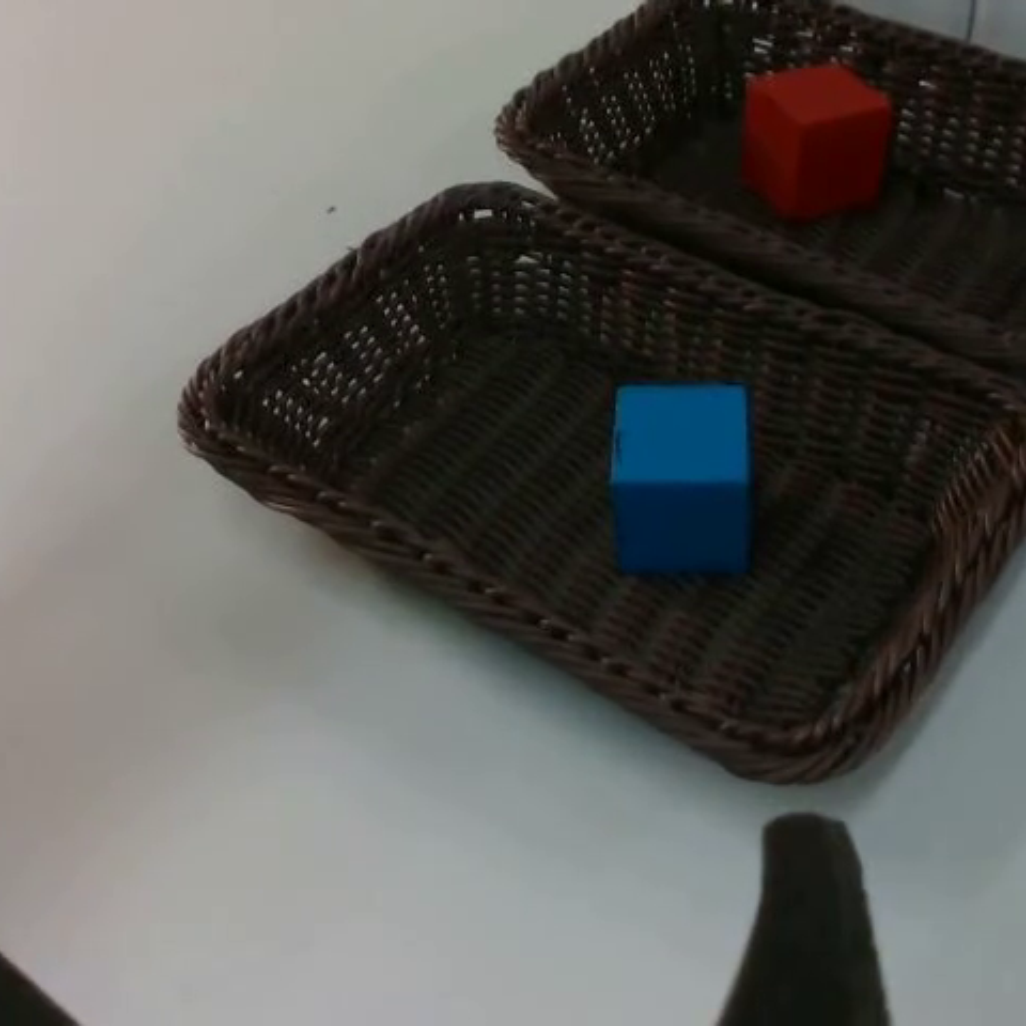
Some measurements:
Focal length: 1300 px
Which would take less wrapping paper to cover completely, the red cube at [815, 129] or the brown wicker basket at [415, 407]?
The red cube
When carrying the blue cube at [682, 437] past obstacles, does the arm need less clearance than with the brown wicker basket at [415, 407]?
Yes
